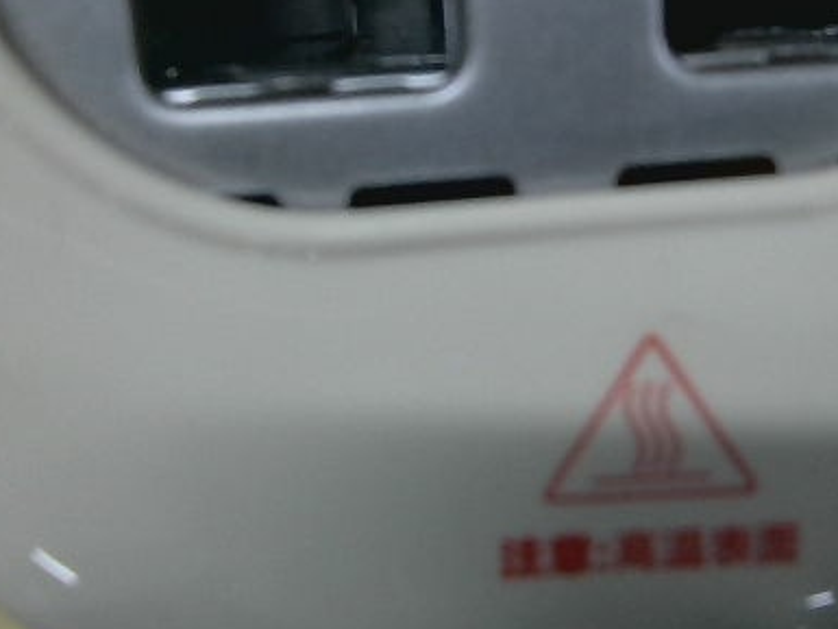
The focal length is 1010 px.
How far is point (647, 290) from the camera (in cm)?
8.1
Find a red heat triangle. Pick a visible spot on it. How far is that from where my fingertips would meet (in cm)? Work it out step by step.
Where the fingertips would meet: at (574, 564), depth ~ 16.0 cm
Red heat triangle: at (649, 421), depth ~ 8.2 cm
Ahead = object depth - fingertip depth = 8.2 - 16.0 = -7.8 cm
Right of the fingertips ~ 0.0 cm
Down from the fingertips ~ -4.0 cm
Straight-line distance = sqrt(ahead**2 + right**2 + down**2) = sqrt((-7.8)**2 + 0.0**2 + (-4.0)**2) = 8.8 cm
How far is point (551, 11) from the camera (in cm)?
8.1
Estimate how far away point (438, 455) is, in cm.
8.2
